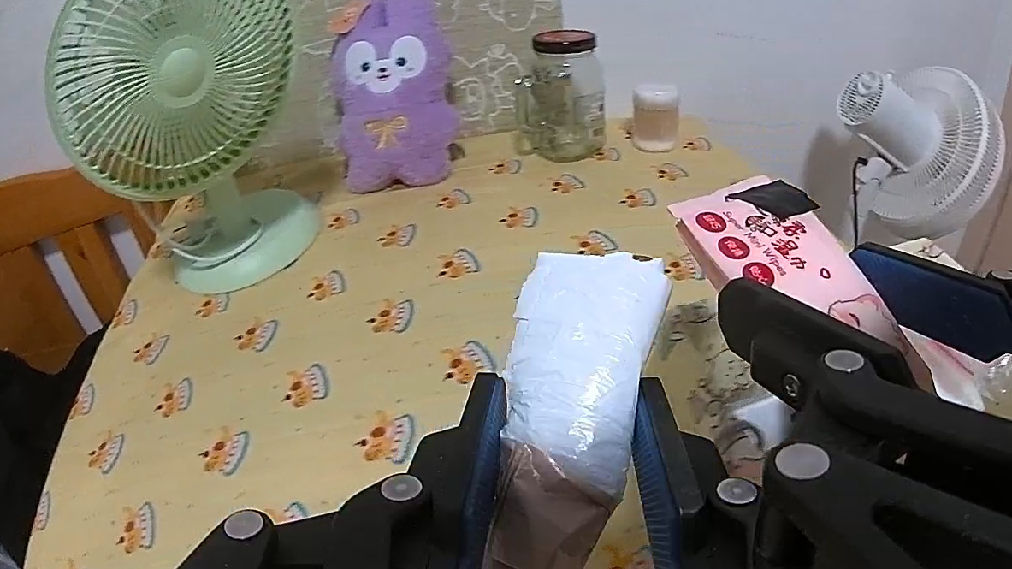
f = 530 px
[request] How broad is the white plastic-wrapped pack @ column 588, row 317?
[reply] About 30mm.
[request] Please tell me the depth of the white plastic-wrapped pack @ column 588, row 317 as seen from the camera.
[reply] About 119mm.
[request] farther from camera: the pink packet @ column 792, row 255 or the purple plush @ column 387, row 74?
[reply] The purple plush.
